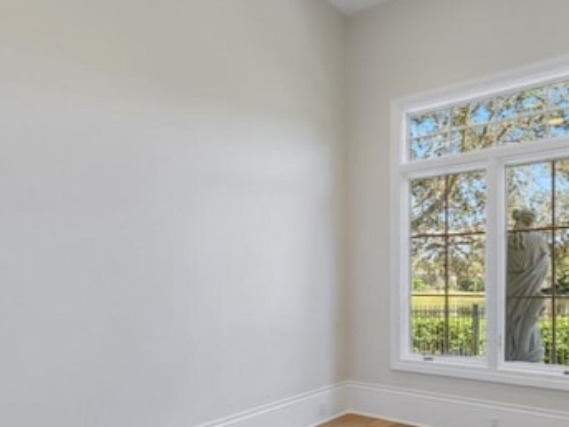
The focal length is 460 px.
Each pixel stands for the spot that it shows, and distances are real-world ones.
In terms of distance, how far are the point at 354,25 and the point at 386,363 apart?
127 inches

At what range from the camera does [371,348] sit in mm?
4082

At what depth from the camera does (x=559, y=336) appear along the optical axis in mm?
3102

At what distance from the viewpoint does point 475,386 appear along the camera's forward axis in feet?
11.0

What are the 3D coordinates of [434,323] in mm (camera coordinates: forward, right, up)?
(3846, 1327, -970)

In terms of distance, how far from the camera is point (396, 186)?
4.14 metres

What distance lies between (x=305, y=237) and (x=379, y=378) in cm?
145

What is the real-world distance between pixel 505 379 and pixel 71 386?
2882 millimetres

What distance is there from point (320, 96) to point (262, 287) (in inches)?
72.6

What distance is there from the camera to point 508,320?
3387mm

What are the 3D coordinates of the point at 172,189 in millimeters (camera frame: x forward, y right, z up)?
(3065, -661, 124)

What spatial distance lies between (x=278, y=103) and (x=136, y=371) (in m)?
2.27

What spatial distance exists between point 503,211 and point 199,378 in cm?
261

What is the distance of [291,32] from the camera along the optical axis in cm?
414

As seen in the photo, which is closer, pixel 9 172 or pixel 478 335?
pixel 9 172

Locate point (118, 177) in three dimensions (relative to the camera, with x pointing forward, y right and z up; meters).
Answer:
(2.83, -0.90, 0.17)

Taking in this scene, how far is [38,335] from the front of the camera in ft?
7.98

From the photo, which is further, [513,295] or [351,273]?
[351,273]

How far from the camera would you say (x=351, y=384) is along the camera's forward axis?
4.15 metres

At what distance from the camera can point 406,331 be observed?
3.95 metres

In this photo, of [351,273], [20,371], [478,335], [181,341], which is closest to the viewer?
[20,371]

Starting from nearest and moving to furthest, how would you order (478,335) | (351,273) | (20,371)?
(20,371)
(478,335)
(351,273)

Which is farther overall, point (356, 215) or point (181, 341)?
point (356, 215)
